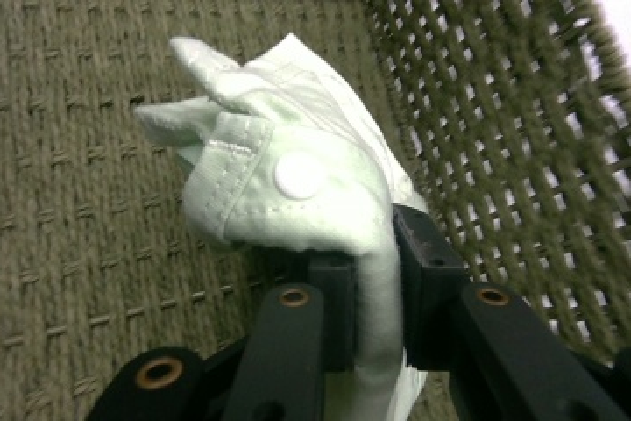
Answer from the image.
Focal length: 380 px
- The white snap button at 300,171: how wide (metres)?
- about 0.011 m
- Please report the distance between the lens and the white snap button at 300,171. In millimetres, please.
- about 83 mm
